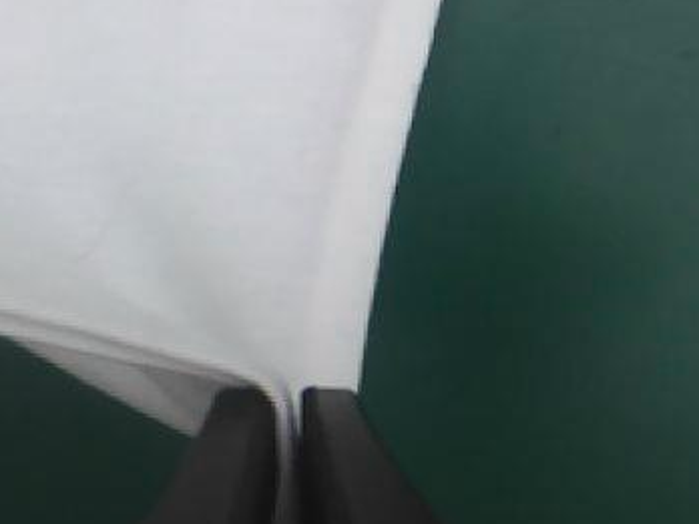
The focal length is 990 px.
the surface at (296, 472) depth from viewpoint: 11 centimetres
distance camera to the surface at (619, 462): 22 centimetres
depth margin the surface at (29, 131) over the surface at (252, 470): 11 centimetres
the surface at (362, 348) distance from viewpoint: 22 centimetres
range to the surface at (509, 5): 20 centimetres
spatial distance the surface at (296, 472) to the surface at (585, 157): 12 centimetres
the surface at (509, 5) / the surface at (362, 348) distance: 8 centimetres
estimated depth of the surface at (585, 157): 21 centimetres
